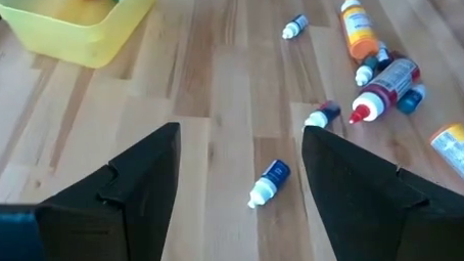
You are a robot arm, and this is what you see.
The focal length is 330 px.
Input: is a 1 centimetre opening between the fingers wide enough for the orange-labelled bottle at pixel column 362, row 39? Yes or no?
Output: No
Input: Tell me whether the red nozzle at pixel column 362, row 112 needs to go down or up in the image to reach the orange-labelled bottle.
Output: Up
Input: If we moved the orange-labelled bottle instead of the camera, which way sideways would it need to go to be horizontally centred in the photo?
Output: Left
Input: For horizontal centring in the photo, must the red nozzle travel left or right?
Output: Left
